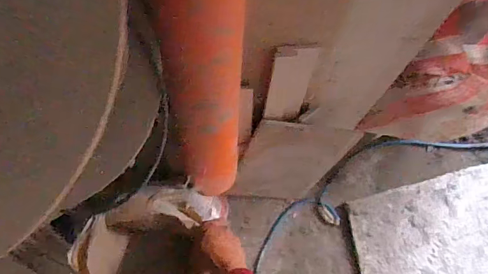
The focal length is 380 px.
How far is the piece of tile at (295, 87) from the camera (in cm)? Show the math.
Edges: (298, 46), (284, 120)
Real span ~ 13.0 cm
Span in pixels = sqrt((298 - 284)**2 + (120 - 46)**2) = 75 px
Depth = focal length * real span / span in pixels = 380 * 13.0 / 75 = 65.9 cm
